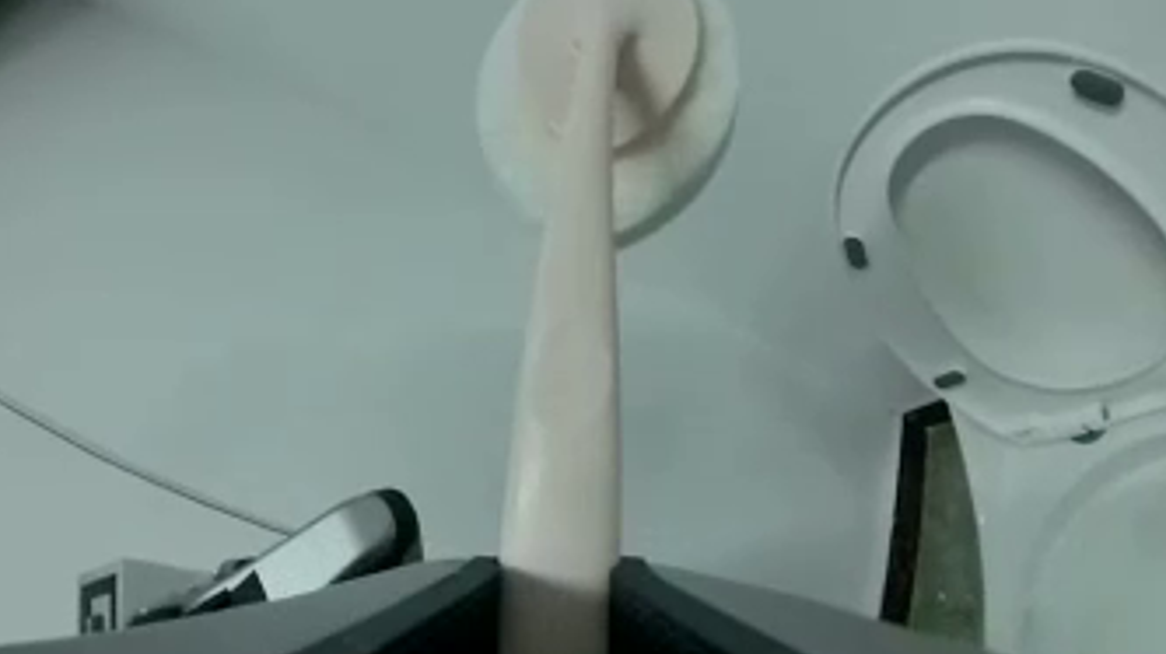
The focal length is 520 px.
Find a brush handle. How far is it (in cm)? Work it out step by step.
Position in the image: (561, 480)
Edge pixels: (509, 475), (617, 481)
Apparent span = √((617 - 509)² + (481 - 475)²) = 108 px
Real span ≈ 2.3 cm
Depth = focal length · real span / apparent span = 520 · 2.3 / 108 = 11.1 cm
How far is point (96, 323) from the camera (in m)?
0.747
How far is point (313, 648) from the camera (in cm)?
6.4
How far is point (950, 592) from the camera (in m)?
0.833
